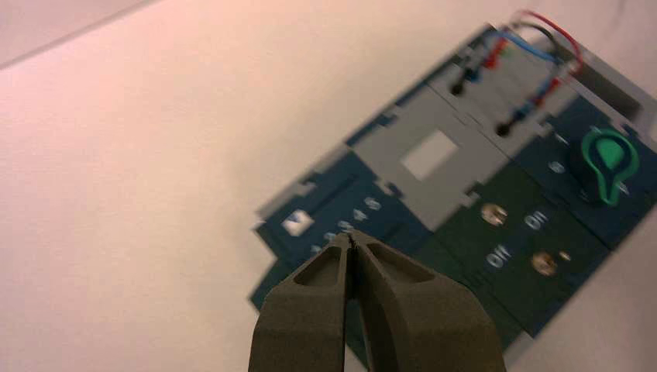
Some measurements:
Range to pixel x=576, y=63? ~32.4 cm
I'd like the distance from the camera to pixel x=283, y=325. ~7.2 cm
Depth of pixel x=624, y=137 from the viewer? ~29.6 cm
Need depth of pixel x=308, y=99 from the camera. ~41.2 cm
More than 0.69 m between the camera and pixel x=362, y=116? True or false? false
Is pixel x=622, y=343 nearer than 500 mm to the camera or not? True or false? true
